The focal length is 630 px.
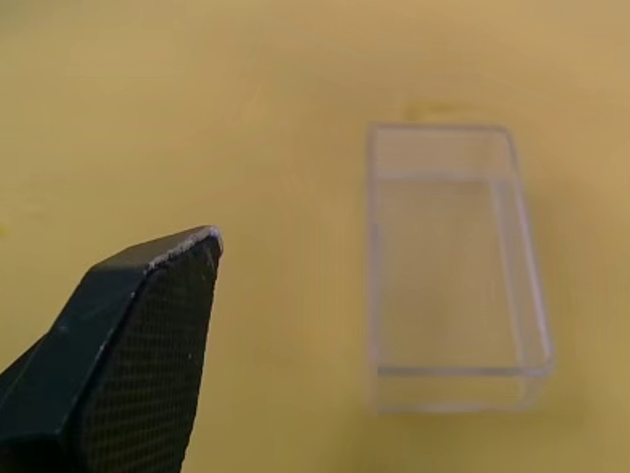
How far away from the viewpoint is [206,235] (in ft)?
0.327

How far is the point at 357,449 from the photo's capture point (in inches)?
4.61

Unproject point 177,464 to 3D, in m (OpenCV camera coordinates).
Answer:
(-0.017, 0.029, 0.083)

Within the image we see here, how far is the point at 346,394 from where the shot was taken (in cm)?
12.2

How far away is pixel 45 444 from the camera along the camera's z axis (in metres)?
0.059

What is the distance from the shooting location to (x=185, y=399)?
87mm

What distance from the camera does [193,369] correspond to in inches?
3.57

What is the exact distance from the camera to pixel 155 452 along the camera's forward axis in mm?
75

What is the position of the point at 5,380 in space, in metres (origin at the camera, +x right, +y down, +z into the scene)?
(-0.030, 0.014, 0.065)

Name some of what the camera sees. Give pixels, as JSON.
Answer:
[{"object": "clear cover", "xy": [457, 264]}]

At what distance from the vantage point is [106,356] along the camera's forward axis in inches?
2.59
